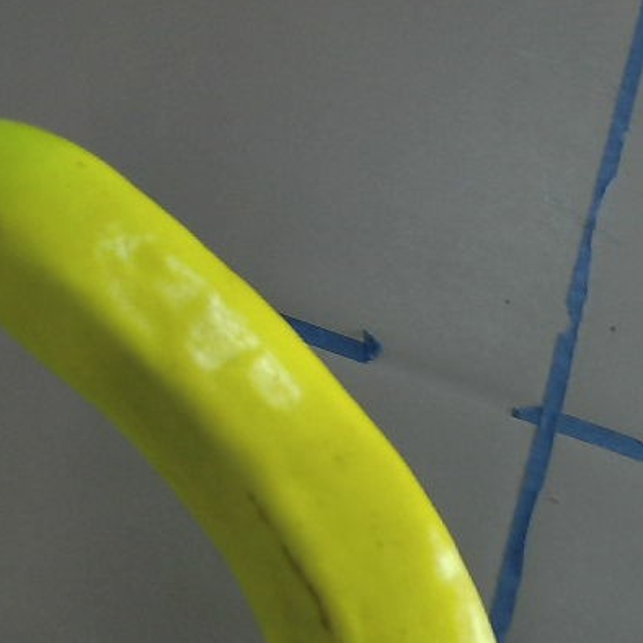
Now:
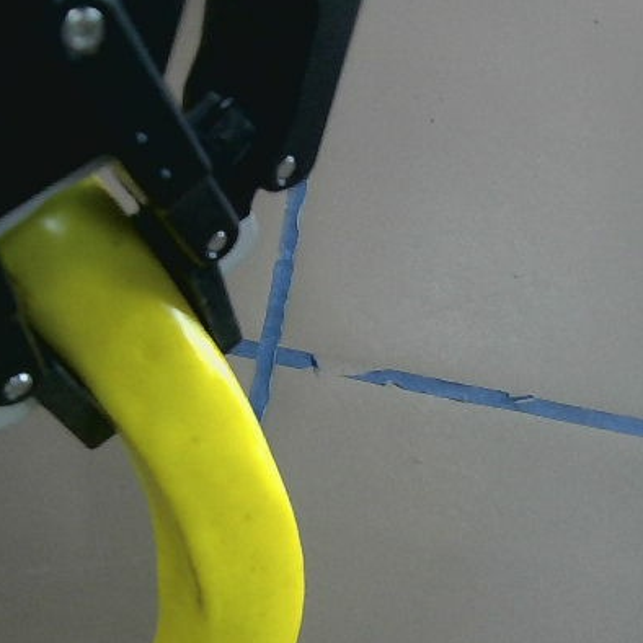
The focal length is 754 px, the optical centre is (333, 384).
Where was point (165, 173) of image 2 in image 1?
moved
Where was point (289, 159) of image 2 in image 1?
moved
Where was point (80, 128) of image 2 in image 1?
out of view
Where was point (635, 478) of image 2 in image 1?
hidden
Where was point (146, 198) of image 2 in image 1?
out of view
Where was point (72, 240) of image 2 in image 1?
out of view
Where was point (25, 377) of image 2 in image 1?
moved
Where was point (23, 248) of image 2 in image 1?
out of view
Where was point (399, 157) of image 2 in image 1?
out of view
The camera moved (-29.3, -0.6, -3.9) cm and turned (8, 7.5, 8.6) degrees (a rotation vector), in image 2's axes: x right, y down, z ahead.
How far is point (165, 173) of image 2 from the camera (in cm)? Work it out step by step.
Match in image 1: it moved, so can't triangulate
Estimated depth ≈ 11.5 cm
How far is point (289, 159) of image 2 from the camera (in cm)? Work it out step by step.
Match in image 1: it moved, so can't triangulate
Estimated depth ≈ 13.4 cm
